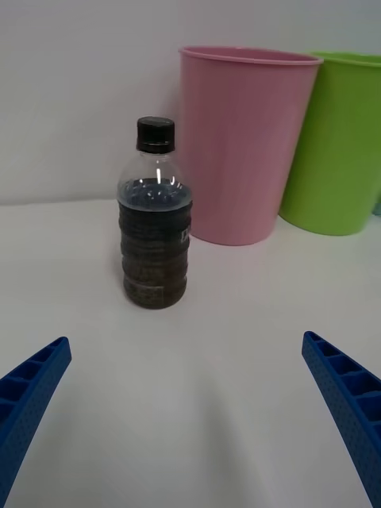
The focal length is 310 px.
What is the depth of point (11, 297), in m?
0.323
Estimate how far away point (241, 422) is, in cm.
22.4
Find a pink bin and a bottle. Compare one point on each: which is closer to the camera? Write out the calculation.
Pink bin: pixel (242, 151), depth ≈ 35.1 cm
Bottle: pixel (155, 229), depth ≈ 26.7 cm
Comparison: 26.7 < 35.1
Answer: bottle
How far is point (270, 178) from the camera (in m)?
0.380
